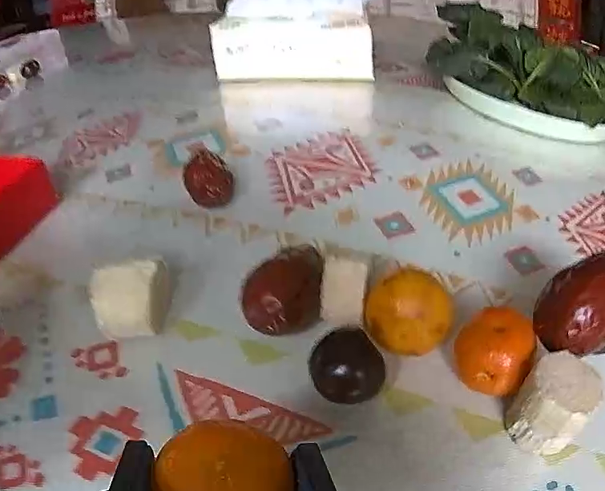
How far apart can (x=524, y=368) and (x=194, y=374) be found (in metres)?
0.125

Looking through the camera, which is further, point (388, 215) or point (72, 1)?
point (72, 1)

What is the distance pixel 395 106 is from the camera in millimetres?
378

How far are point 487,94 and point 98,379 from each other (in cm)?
33.3

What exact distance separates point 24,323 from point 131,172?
0.452ft

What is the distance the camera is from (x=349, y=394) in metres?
0.162

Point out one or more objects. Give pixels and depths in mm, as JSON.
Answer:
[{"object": "orange", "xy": [223, 488], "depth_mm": 92}, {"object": "dark plum", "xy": [347, 364], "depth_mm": 162}]

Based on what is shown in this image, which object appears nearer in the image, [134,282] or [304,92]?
[134,282]

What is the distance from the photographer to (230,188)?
27.0 centimetres

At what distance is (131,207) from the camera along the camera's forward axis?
0.280 meters

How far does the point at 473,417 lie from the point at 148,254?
0.173 metres

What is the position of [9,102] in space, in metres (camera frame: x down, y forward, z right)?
(-0.181, 0.484, -0.329)

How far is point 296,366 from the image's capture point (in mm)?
187

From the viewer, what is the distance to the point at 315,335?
19.9 cm

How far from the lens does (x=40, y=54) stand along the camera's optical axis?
0.658 meters

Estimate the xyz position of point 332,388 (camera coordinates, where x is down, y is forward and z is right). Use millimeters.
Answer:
(48, 163, 11)

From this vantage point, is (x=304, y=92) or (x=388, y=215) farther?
(x=304, y=92)

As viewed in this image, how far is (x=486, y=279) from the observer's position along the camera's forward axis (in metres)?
0.222
